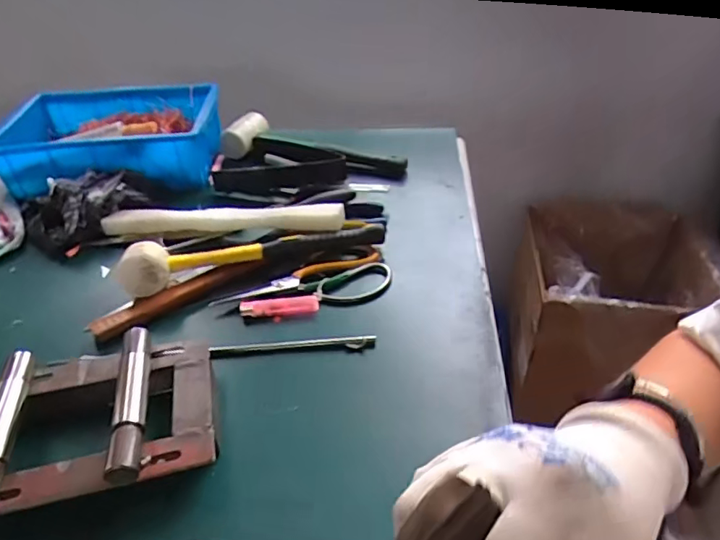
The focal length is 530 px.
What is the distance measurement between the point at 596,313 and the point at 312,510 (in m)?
0.805

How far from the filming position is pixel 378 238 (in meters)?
0.623

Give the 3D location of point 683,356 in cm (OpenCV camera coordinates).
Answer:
(21.5, 5.7, 35.4)

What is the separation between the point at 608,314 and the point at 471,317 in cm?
60.7

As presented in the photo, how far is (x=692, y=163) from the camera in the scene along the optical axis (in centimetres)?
115.8

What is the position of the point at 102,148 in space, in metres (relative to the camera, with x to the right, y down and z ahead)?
(-0.342, -0.162, 0.702)

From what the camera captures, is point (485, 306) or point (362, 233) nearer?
point (485, 306)

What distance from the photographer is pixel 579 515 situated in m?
0.182

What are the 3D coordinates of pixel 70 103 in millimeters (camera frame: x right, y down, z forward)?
(-471, -270, 860)

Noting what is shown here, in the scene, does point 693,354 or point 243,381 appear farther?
point 243,381

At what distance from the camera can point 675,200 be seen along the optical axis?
47.46 inches

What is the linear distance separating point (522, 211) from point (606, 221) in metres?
0.314

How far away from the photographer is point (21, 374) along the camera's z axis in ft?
1.384

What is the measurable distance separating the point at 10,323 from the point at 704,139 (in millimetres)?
1286

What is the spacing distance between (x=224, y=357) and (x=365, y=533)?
0.681 feet

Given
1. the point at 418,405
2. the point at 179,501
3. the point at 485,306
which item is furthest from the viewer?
the point at 485,306

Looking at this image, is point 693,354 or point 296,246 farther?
point 296,246

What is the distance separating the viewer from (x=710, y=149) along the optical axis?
3.786 feet

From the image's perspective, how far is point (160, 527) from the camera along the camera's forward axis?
0.374 metres

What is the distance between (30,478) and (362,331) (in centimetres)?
28.5

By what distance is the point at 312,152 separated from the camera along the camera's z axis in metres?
0.771

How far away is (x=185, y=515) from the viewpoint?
14.88 inches

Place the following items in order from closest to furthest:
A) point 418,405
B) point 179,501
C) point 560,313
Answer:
point 179,501 → point 418,405 → point 560,313
